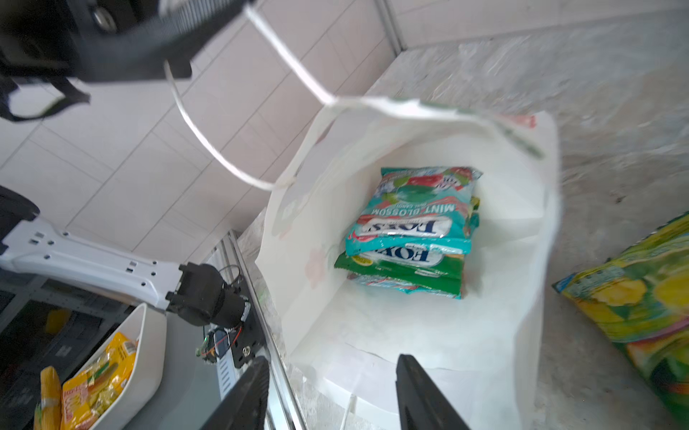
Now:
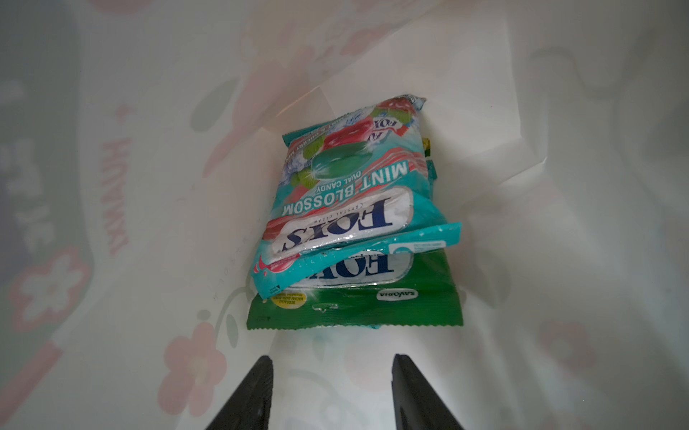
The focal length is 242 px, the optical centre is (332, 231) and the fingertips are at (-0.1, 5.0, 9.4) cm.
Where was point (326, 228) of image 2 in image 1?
[397, 226]
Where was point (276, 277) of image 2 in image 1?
[360, 244]
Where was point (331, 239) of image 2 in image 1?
[399, 232]
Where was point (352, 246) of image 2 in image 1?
[409, 238]
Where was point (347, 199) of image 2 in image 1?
[414, 215]
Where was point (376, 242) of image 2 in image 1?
[424, 239]
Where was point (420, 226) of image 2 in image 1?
[449, 236]
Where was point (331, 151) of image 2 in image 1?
[411, 186]
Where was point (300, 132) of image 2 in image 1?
[393, 169]
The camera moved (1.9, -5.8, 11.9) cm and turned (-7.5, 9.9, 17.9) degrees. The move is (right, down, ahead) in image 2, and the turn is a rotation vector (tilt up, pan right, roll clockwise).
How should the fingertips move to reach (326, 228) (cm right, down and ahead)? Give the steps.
In image 1: (397, 226)
Lens distortion: small
With the camera's turn undone = (397, 226) rotated by (7.5, -9.9, -17.9) degrees = (346, 182)
Shift in y = 182 - 228 = -46 px
Pixels from centre = 182 - 231 = -49 px
Depth = (focal length · move down - pixels from centre · move ahead) / shift = (242 · (-5.8) - (-49) · 11.9) / (-46) = (-1403.6 - (-583.1)) / (-46) = -820.5 / (-46) = 17.8 cm
Right of the camera = (x - centre x) · depth / focal length = (326 - 332) · 17.8 / 242 = -0.4 cm
Down from the camera = (y - centre y) · depth / focal length = (228 - 231) · 17.8 / 242 = -0.2 cm
From the fingertips = (right, down, depth) - fingertips = (-0.4, -0.2, 17.8) - (-0.1, 5.0, 9.4) = (-0.3, -5.2, 8.4) cm
Between the fingers? no
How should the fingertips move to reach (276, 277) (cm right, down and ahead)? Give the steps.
In image 1: (360, 244)
Lens distortion: small
With the camera's turn undone = (360, 244) rotated by (7.5, -9.9, -17.9) degrees = (316, 210)
Shift in y = 210 - 277 = -67 px
Pixels from centre = 210 - 231 = -21 px
Depth = (focal length · move down - pixels from centre · move ahead) / shift = (242 · (-5.8) - (-21) · 11.9) / (-67) = (-1403.6 - (-249.9)) / (-67) = -1153.7 / (-67) = 17.2 cm
Right of the camera ≈ -3.9 cm
Down from the camera ≈ 3.0 cm
From the fingertips = (right, down, depth) - fingertips = (-3.9, 3.0, 17.2) - (-0.1, 5.0, 9.4) = (-3.8, -2.0, 7.8) cm
Between the fingers? no
